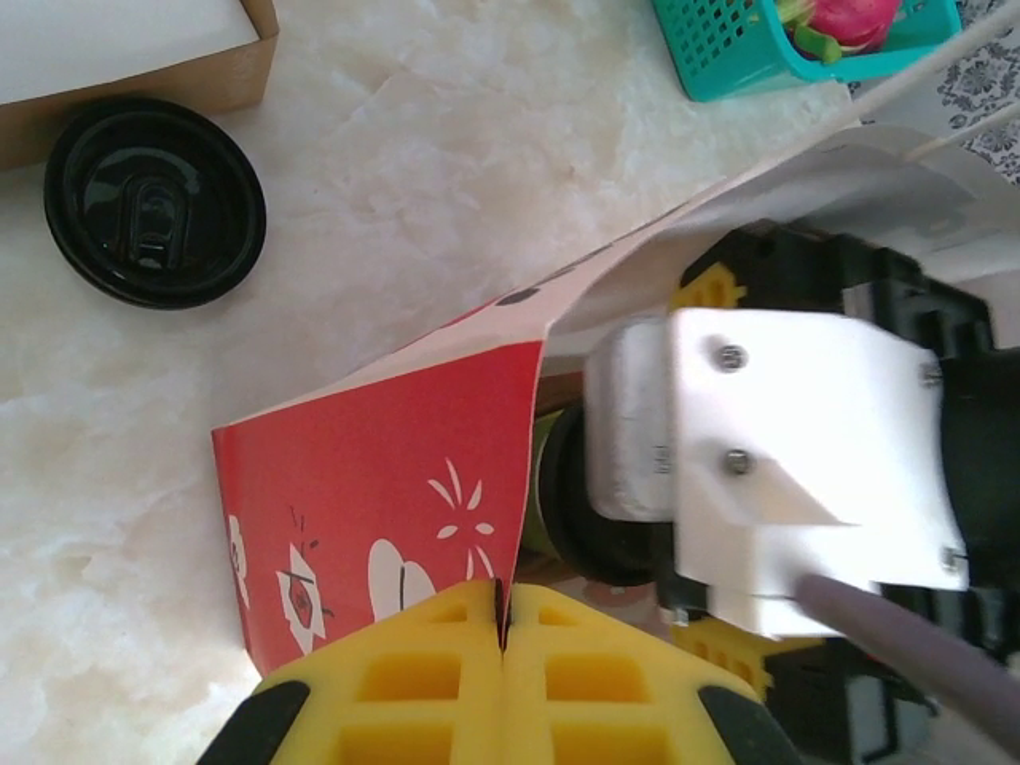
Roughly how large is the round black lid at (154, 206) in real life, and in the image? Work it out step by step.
Physical size: about 9.0 cm
Endpoints: (154, 99), (154, 306)
Size in the image = 306 - 99 = 207 px
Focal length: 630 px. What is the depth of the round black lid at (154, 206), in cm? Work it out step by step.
Depth = focal length * physical size / size in the image = 630 * 9.0 / 207 = 27.4 cm
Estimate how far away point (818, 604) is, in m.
0.10
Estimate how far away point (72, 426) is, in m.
0.28
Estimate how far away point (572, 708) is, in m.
0.06
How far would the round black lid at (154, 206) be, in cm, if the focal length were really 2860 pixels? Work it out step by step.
Depth = focal length * physical size / size in the image = 2860 * 9.0 / 207 = 124.3 cm
